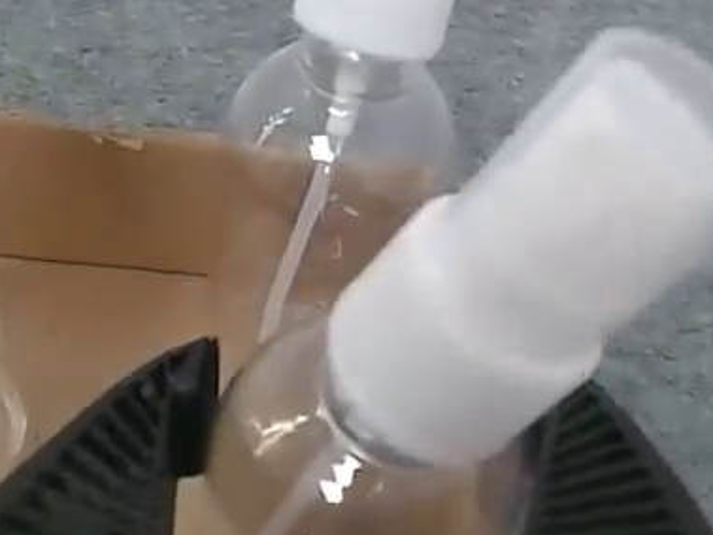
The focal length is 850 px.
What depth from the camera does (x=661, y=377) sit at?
25.7 centimetres

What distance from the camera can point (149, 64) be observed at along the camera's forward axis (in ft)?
1.026

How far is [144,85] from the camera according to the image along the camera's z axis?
306 millimetres

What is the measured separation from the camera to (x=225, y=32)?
32.8 centimetres

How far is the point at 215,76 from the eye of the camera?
31.1cm

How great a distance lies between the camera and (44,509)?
3.71 inches

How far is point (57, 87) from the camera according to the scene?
11.87 inches
